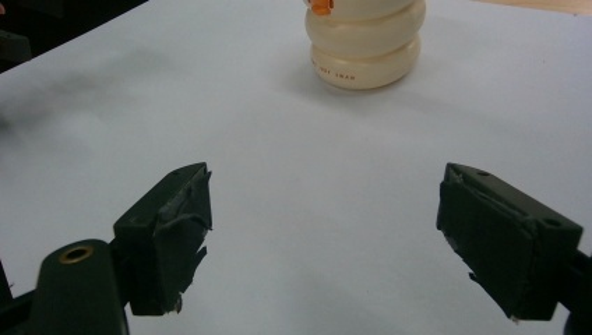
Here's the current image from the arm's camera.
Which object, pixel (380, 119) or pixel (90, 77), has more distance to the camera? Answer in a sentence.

Pixel (90, 77) is further away.

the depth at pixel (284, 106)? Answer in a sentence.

The depth is 286 mm.

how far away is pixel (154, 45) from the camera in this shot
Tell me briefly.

422 mm, roughly.

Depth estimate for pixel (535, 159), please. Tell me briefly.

About 202 mm from the camera.

